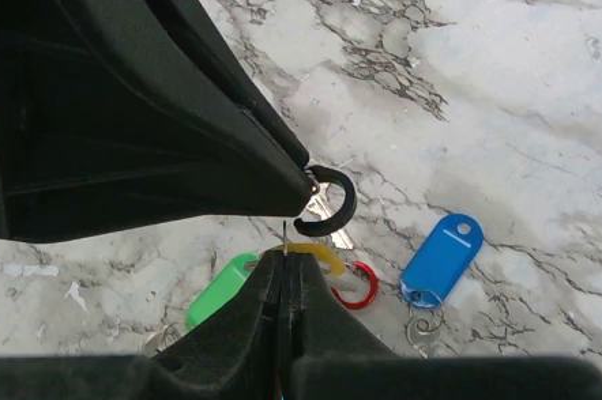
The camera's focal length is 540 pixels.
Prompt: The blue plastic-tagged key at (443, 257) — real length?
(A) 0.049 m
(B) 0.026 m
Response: A

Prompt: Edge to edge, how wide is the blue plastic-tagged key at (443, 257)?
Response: 0.021 m.

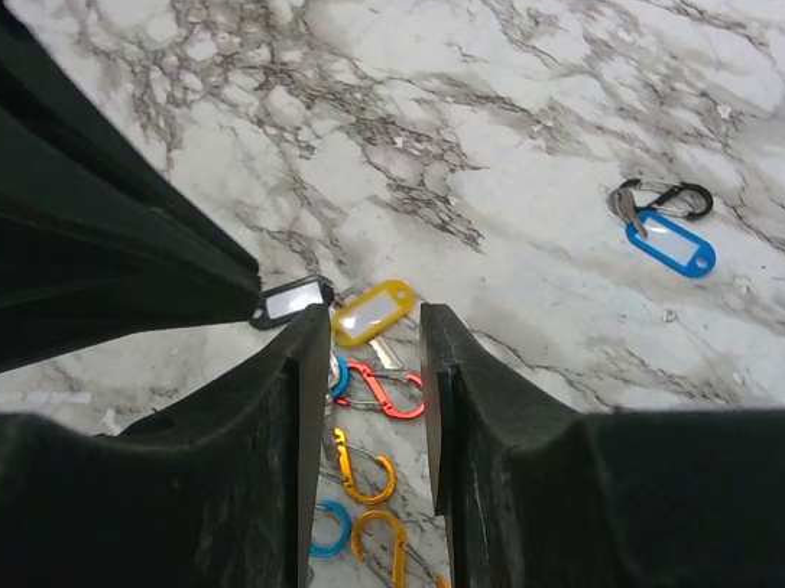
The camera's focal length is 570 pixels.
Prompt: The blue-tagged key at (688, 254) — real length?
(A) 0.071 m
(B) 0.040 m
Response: B

